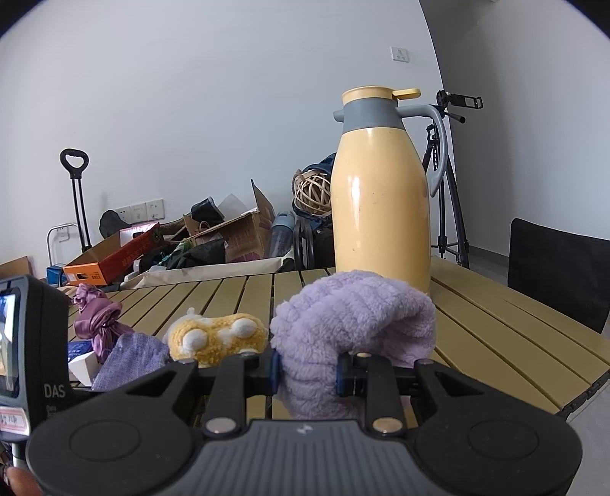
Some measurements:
depth from camera for the surface at (273, 372) -> 9.6 centimetres
Depth estimate for the yellow thermos jug at (379, 206), please. -> 32.9 centimetres
From the camera, how far is the surface at (213, 106)? -> 103.8 centimetres
Report the depth value at the surface at (243, 110). -> 106.1 centimetres
Please determine how far apart the yellow thermos jug at (379, 206) and the fluffy lilac cloth at (353, 336) are. -> 26.1 centimetres
Please determine how far apart the surface at (507, 384) and the surface at (389, 107) are. -> 35.1 centimetres
Is the distance from the camera to the fluffy lilac cloth at (353, 336) smaller than the distance from the camera to the surface at (540, 322)? -> Yes
ok so the surface at (452, 174) and the surface at (507, 384), which one is further away from the camera in this shot -> The surface at (452, 174)
